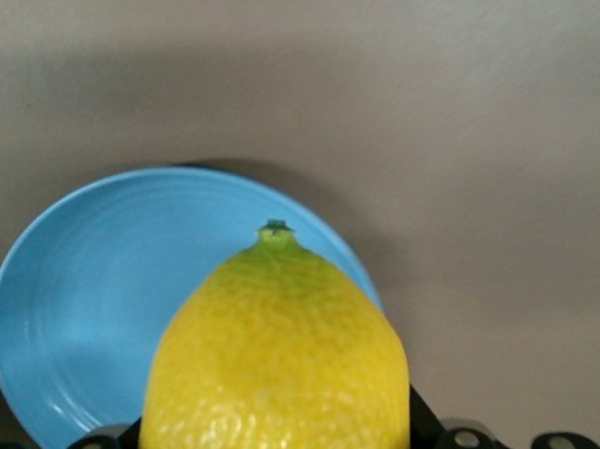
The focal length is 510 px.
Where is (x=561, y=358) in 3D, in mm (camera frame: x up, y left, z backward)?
(-76, -149, -281)

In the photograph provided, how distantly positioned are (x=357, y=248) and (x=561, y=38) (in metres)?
0.142

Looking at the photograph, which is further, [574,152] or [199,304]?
[574,152]

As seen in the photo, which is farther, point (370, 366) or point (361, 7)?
point (361, 7)

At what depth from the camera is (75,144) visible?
254mm

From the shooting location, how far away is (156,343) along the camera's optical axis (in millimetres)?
279

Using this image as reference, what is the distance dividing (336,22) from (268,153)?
70mm

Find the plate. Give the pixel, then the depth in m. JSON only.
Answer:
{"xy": [92, 315], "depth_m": 0.274}

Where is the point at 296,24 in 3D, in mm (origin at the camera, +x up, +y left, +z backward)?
(93, 2, -230)

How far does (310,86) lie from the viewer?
0.784ft

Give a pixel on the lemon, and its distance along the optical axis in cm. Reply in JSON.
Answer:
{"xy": [276, 388], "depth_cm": 9.9}

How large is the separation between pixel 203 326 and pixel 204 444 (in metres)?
0.023

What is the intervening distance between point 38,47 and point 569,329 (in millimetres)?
310

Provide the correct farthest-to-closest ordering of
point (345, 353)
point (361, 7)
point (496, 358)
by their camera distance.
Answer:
point (496, 358)
point (361, 7)
point (345, 353)

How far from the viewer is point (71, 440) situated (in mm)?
287

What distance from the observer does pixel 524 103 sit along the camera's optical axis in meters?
0.236

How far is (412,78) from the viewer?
23.5 centimetres

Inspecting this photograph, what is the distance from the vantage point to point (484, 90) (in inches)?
9.27

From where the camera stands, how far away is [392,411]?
108 millimetres
